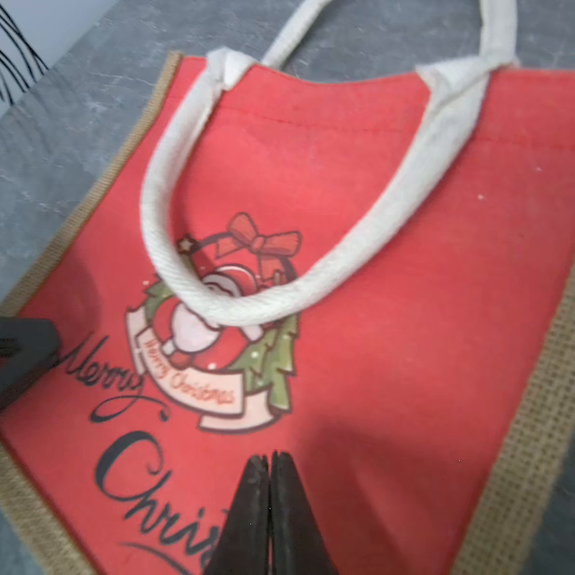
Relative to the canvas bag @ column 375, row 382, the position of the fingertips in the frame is lower.
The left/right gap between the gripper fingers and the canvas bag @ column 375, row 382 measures 4.0 centimetres right.
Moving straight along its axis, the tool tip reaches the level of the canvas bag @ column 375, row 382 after 3.2 centimetres.
